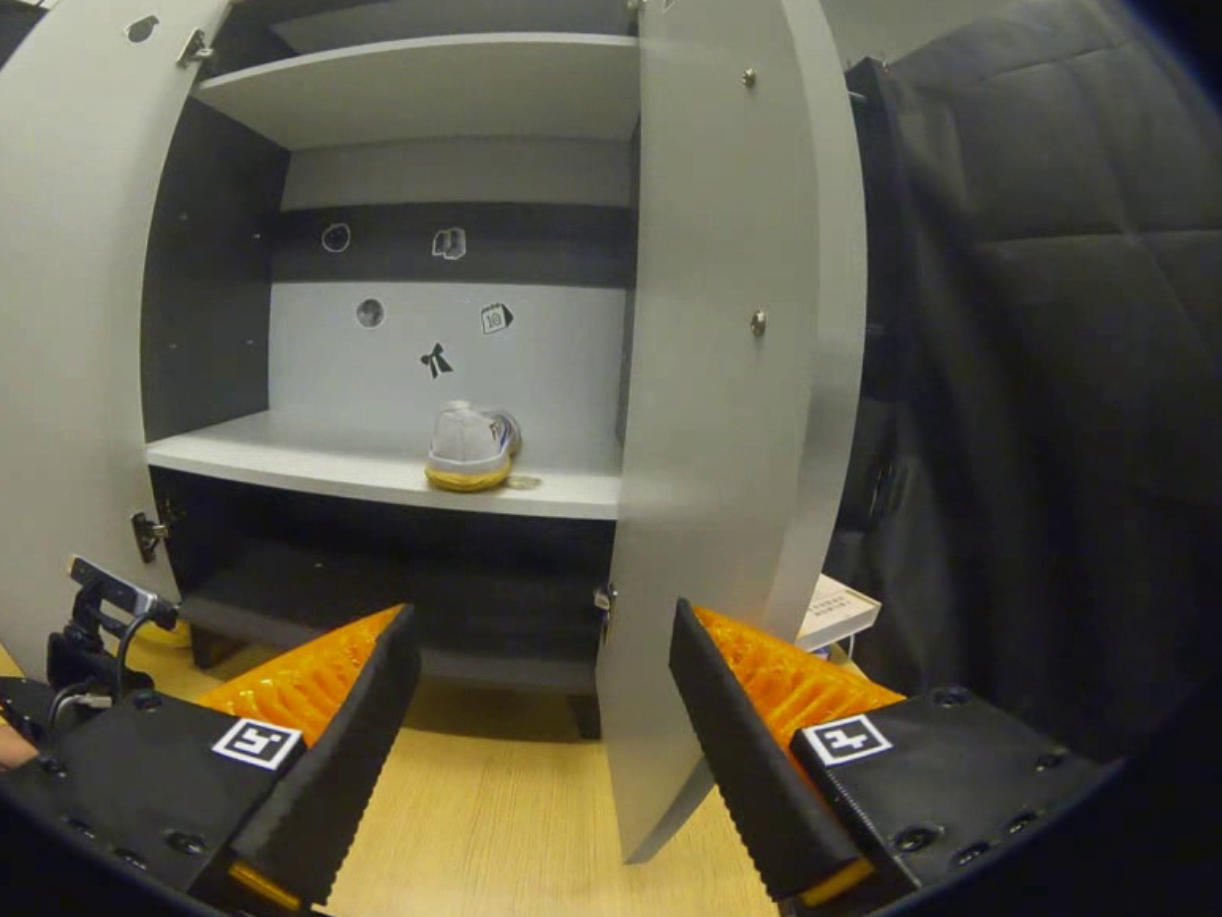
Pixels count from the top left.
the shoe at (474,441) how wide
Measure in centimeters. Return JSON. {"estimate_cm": 6}
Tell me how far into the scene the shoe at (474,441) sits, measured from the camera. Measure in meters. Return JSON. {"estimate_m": 0.38}
